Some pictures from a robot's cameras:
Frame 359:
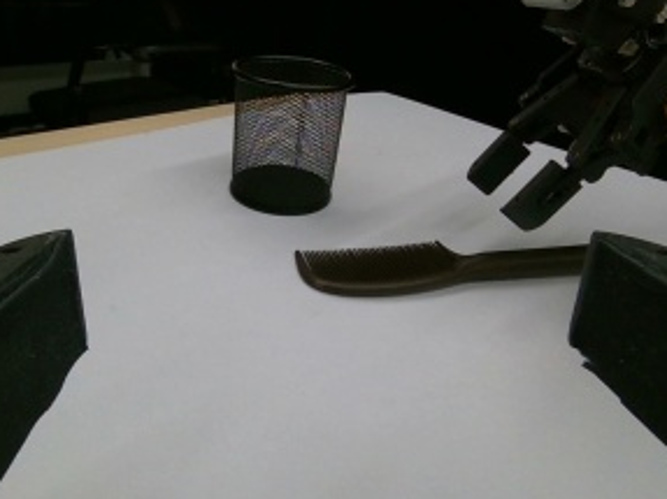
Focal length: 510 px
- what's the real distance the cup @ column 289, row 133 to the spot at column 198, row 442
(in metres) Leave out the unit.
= 0.217
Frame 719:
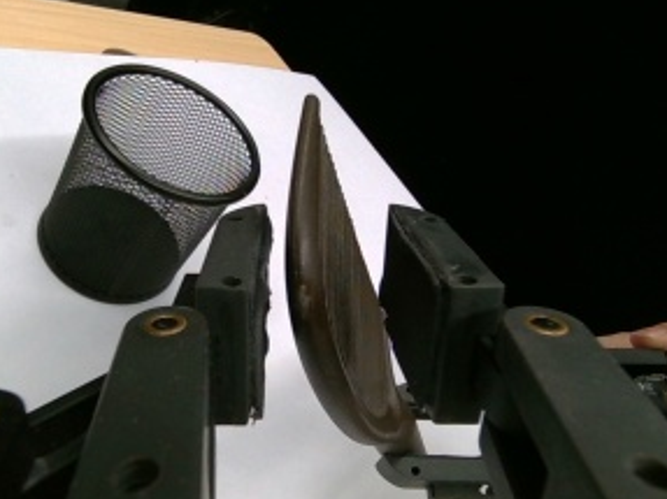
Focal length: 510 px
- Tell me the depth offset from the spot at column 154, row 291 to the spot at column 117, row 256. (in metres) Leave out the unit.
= -0.038
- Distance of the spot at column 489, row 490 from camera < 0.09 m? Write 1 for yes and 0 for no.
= 0
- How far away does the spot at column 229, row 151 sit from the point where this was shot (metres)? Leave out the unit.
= 0.275
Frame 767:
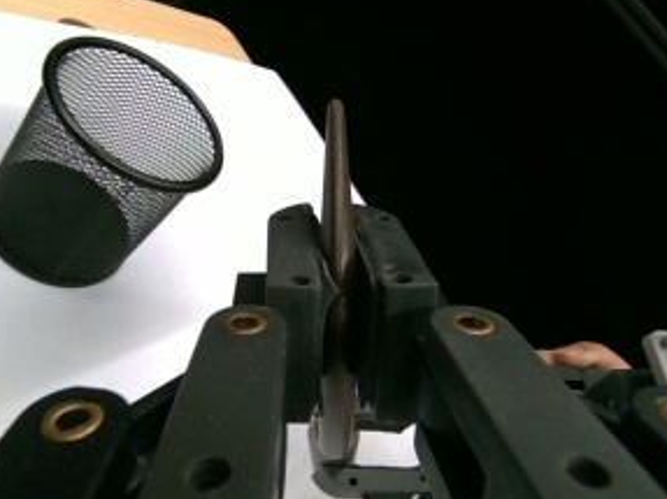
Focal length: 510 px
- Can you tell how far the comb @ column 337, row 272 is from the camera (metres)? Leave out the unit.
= 0.097
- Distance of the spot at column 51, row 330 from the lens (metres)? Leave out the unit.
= 0.244
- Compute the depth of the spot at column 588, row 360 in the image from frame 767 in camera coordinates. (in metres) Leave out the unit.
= 0.230
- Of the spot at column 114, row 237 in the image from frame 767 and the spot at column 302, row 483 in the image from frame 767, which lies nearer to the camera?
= spot at column 114, row 237 in the image from frame 767
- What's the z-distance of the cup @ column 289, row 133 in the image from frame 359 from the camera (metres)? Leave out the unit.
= 0.349
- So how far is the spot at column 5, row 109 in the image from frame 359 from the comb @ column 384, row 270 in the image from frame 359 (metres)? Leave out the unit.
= 1.655
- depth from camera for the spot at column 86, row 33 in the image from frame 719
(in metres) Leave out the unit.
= 0.434
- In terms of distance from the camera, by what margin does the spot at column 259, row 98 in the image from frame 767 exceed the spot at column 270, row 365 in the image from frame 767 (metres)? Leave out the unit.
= 0.480
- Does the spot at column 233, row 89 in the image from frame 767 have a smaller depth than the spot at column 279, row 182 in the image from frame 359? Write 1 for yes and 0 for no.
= 0
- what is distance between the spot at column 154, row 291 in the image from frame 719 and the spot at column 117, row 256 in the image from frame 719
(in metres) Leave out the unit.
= 0.043
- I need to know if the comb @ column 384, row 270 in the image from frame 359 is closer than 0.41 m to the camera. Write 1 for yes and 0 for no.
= 1
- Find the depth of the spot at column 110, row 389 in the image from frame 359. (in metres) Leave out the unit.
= 0.219
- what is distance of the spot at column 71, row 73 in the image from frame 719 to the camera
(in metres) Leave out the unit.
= 0.361
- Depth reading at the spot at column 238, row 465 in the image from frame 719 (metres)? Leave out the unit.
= 0.264
